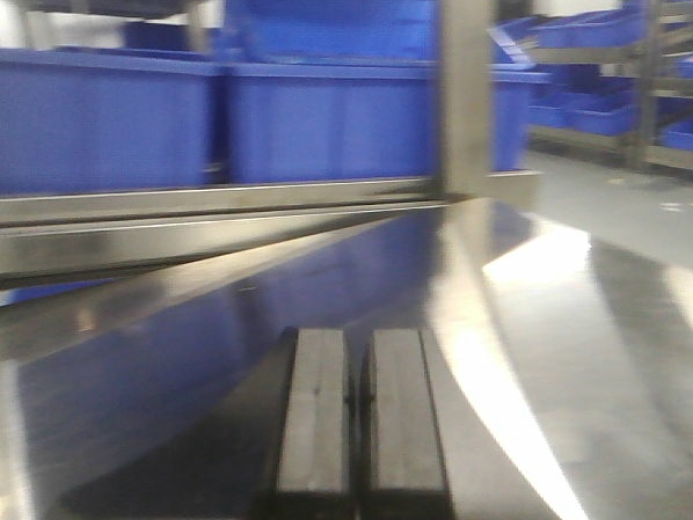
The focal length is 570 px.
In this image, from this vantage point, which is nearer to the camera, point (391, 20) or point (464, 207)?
point (464, 207)

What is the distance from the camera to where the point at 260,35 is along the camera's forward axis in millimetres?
910

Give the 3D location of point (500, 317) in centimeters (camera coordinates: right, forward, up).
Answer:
(12.1, 46.0, -4.6)

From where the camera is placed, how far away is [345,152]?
753 millimetres

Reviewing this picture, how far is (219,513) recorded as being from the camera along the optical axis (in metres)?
0.062

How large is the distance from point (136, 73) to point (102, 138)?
82 mm

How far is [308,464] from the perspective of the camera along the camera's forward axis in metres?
0.075

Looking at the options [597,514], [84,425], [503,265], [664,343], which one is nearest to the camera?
[597,514]

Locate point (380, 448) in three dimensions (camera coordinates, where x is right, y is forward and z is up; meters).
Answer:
(0.005, 0.080, -0.026)

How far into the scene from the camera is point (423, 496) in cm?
7.1

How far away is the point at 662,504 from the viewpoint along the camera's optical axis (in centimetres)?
28.5

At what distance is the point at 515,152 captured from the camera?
859 millimetres

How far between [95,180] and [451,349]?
45.3cm

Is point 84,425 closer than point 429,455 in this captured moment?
No

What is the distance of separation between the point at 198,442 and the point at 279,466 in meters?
0.012

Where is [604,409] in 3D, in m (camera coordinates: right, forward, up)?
(0.151, 0.346, -0.088)

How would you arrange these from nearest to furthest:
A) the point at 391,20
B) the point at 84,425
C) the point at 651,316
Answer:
1. the point at 84,425
2. the point at 651,316
3. the point at 391,20

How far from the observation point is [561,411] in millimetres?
345

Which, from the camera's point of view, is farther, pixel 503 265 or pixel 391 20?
pixel 391 20

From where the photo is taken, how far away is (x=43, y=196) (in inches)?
24.21

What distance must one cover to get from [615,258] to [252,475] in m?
0.572

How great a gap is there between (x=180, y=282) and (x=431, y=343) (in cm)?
50.3

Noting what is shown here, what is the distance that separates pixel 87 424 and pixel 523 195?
0.669 m
